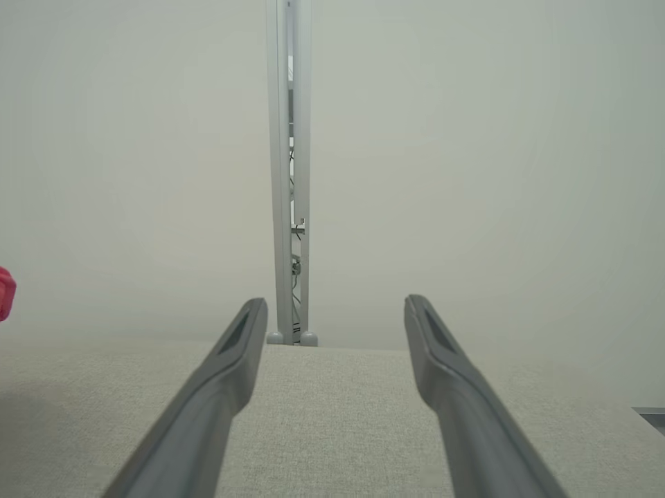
Distance from the spot at (59, 425) to the spot at (612, 313)? (in mm)
Answer:
918 mm
Which is nearer to the camera, would you say: the spot at (59, 425) or the spot at (524, 383)?
Answer:
the spot at (59, 425)
As seen in the photo, which lies farther from the camera: the spot at (183, 405) or the spot at (359, 178)?
Answer:
the spot at (359, 178)
Estimate how far from the lens the spot at (612, 313) is. (in mm)
Answer:
689 mm
Give me the direct distance from the spot at (210, 439) to the spot at (524, 383). (in mm)
Answer:
425 mm
What depth would a depth sensor at the camera report for the spot at (210, 439)? (in mm)
Answer:
63 mm
From the camera, how far is the spot at (364, 438)? (in mm)
Answer:
286 mm
